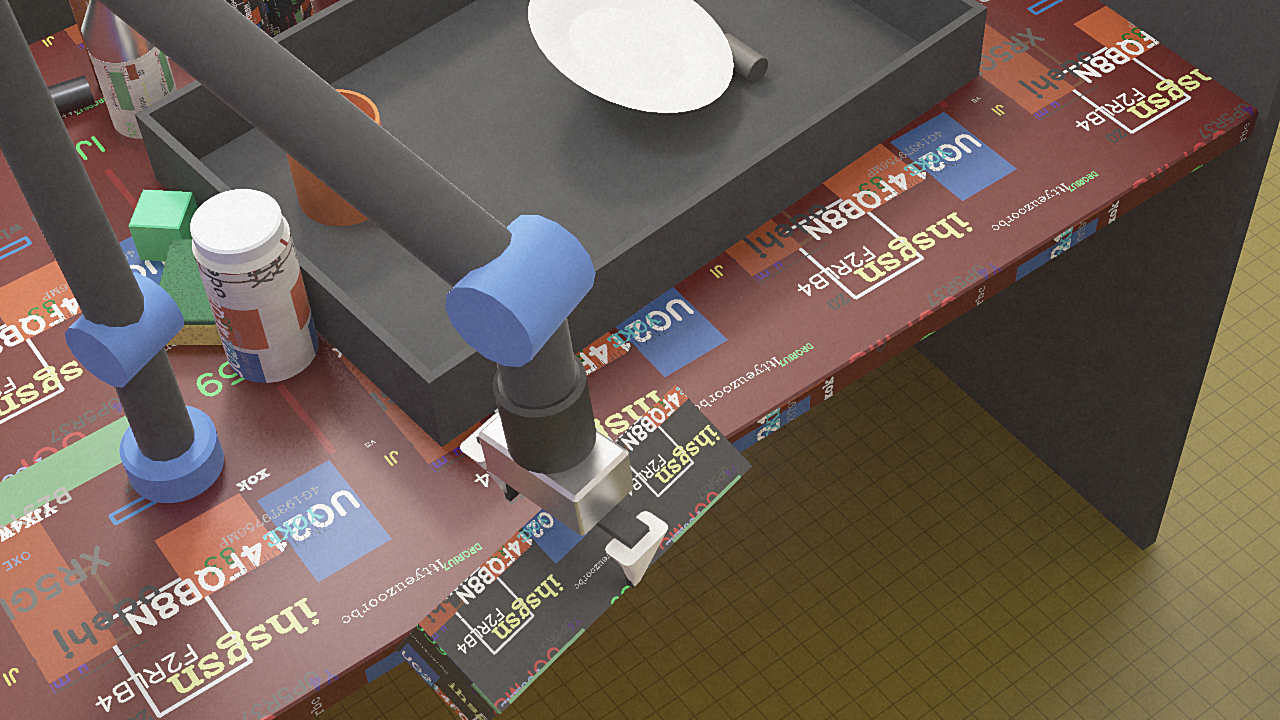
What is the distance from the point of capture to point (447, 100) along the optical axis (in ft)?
5.402

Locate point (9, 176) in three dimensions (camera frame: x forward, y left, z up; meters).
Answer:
(1.611, 0.544, 0.158)

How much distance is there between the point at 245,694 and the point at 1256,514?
1286 mm

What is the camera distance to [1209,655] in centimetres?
200.0

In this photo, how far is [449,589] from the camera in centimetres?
131.6

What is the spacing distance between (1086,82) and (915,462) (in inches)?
26.10

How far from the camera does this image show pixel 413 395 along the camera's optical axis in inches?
54.48

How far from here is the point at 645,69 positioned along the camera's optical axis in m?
1.606

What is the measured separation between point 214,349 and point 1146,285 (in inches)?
36.25

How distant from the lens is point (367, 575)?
132.7 cm

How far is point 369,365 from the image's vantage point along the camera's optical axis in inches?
56.13

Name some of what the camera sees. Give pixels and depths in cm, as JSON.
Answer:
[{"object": "cylinder", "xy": [746, 60], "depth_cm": 163.1}, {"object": "plate", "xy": [636, 50], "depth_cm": 161.8}]

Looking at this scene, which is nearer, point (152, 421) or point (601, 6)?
point (152, 421)

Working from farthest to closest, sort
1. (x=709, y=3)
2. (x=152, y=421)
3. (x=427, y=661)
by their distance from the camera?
1. (x=709, y=3)
2. (x=152, y=421)
3. (x=427, y=661)

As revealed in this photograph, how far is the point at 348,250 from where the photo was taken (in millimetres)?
1532

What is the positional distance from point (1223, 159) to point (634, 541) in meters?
0.852

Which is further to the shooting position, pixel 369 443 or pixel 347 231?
pixel 347 231

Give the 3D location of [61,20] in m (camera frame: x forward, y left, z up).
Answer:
(2.006, 0.622, 0.365)
